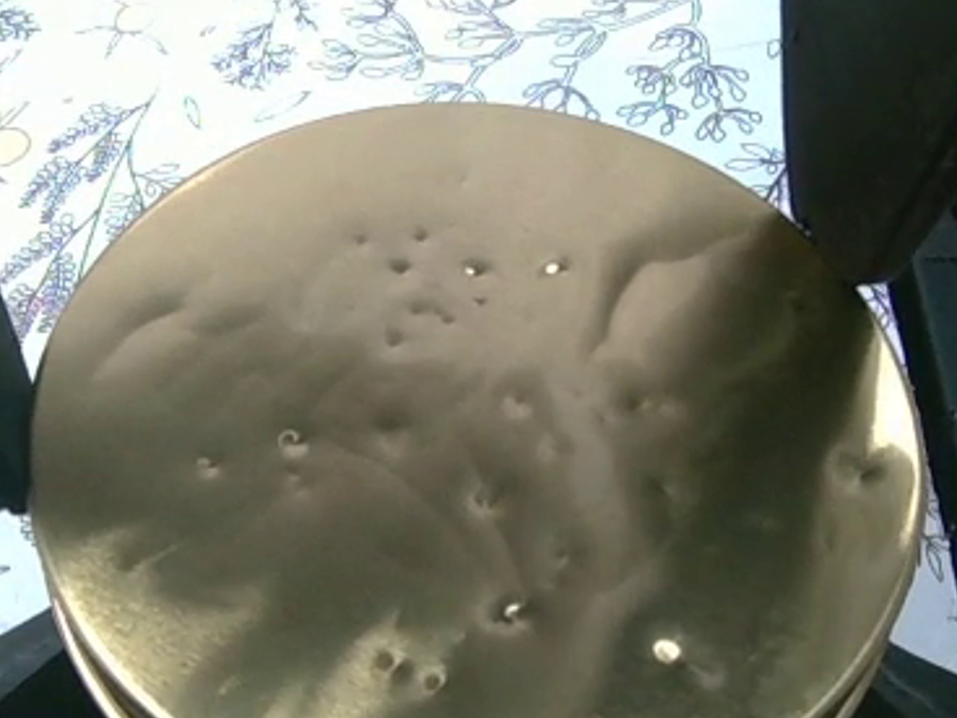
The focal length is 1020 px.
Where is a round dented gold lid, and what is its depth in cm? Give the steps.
Position in the image: (479, 456)
Opposite edges: (35, 477), (921, 477)
Size in the image = 921 − 35 = 886 px
Real size ≈ 7.8 cm
Distance = focal length × real size ÷ size in the image = 1020 × 7.8 ÷ 886 = 9.0 cm
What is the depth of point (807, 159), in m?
0.104
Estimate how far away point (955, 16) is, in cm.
7.8
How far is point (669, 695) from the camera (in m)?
0.081
